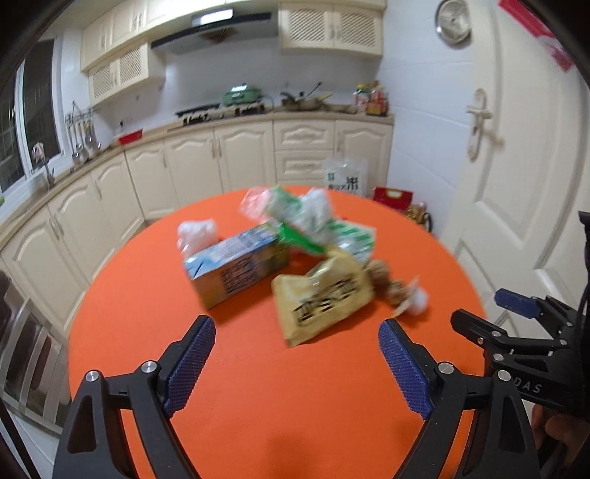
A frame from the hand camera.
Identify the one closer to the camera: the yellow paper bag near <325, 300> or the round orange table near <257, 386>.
The round orange table
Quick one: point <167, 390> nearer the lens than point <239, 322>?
Yep
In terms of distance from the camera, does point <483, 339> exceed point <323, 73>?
Nope
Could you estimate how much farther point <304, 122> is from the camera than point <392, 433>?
127.0 centimeters
